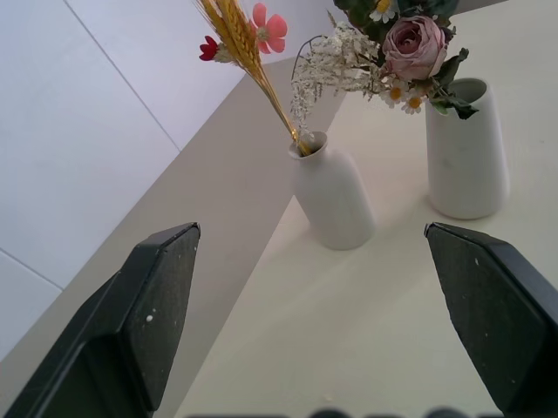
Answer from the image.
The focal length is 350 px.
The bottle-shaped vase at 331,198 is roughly 7.6 centimeters across.
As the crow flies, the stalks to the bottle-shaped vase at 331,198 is 18.1 centimeters.
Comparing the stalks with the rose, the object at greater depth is the stalks.
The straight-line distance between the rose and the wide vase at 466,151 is 14.0 centimeters.
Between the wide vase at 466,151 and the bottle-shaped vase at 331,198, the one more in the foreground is the wide vase.
